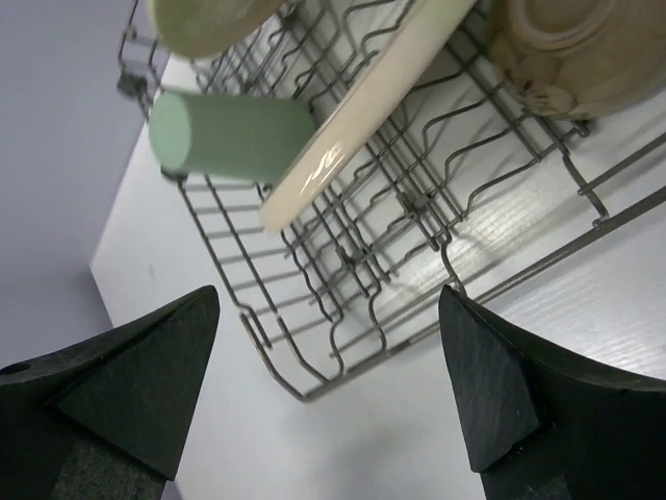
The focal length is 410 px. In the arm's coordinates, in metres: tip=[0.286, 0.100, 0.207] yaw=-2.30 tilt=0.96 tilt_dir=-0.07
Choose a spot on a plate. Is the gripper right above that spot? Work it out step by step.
Plate: pixel (431, 21)
Spot straight below the gripper: (519, 238)
Gap right in the image ≈ 0.008 m, ignoring height (the point only appears left of the landing spot because of the viewpoint)
Gap up in the image ≈ 0.106 m
Image right, in the arm's axes = (cos(yaw), sin(yaw)) = (cos(-2.30), sin(-2.30)) = (-0.666, -0.746)
Image up, in the arm's axes = (-sin(yaw), cos(yaw)) = (0.746, -0.666)
Move = gap right × image right + gap up × image up = 0.008 × (-0.666, -0.746) + 0.106 × (0.746, -0.666) = (0.074, -0.077) m
Target = tip + move = (0.286, 0.100) + (0.074, -0.077) = (0.360, 0.023) m
Distance to move = √(0.074² + (-0.077)²) = 0.107 m
Lined up (within 0.02 m)? 0.107 ≥ 0.02, so no
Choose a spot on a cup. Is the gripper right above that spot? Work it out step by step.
Cup: pixel (246, 138)
Spot straight below the gripper: (519, 238)
Gap right in the image ≈ -0.189 m
Gap up in the image ≈ 0.076 m
Image right, in the arm's axes = (cos(yaw), sin(yaw)) = (cos(-2.30), sin(-2.30)) = (-0.666, -0.746)
Image up, in the arm's axes = (-sin(yaw), cos(yaw)) = (0.746, -0.666)
Move = gap right × image right + gap up × image up = -0.189 × (-0.666, -0.746) + 0.076 × (0.746, -0.666) = (0.183, 0.090) m
Target = tip + move = (0.286, 0.100) + (0.183, 0.090) = (0.469, 0.190) m
Distance to move = √(0.183² + 0.090²) = 0.204 m
Lined up (within 0.02 m)? 0.204 ≥ 0.02, so no
